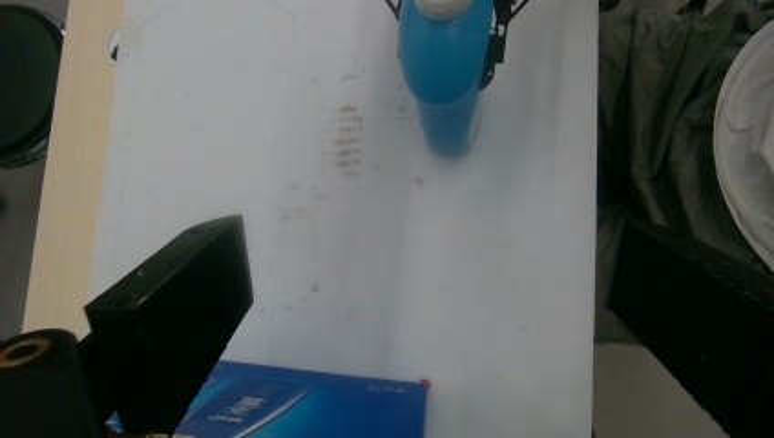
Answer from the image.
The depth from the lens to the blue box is 28.9 cm.
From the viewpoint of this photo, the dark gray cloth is 45.5 cm away.
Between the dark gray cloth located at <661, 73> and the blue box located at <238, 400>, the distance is 54.9 cm.
